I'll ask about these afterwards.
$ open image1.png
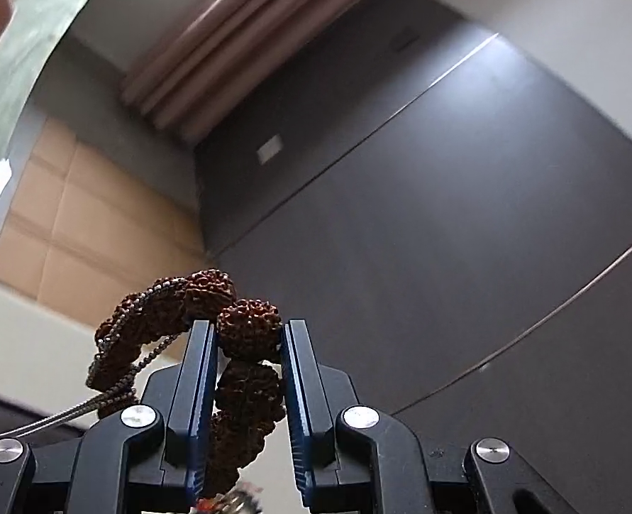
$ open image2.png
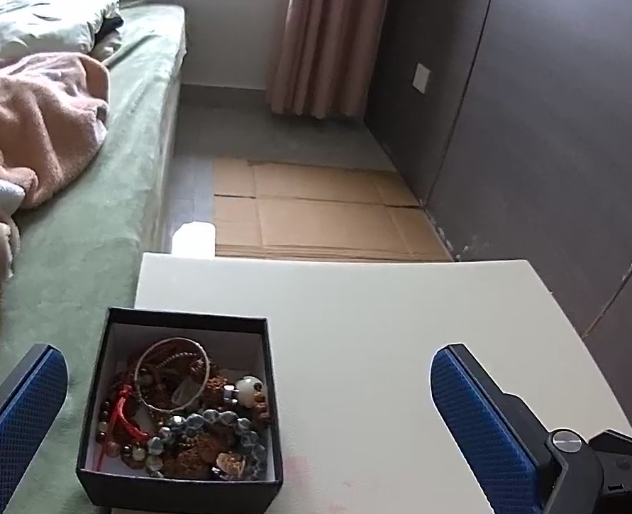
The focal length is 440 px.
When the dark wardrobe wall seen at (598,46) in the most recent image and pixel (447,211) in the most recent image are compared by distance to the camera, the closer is the dark wardrobe wall seen at (598,46) in the most recent image.
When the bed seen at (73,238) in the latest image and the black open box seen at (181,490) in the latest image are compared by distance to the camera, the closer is the black open box.
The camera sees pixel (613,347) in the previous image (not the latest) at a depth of 64.7cm.
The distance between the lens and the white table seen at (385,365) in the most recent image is 34.3cm.
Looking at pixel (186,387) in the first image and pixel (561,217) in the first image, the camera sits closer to pixel (186,387) in the first image.
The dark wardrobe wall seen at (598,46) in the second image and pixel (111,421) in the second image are 97.2cm apart.
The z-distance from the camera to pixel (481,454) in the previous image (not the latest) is 7.4cm.
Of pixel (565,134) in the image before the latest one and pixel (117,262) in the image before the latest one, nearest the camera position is pixel (565,134) in the image before the latest one.
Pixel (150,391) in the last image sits 25.5cm from the camera.
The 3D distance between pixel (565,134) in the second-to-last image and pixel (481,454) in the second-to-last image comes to 101.3cm.
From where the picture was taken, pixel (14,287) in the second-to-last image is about 75.3cm away.
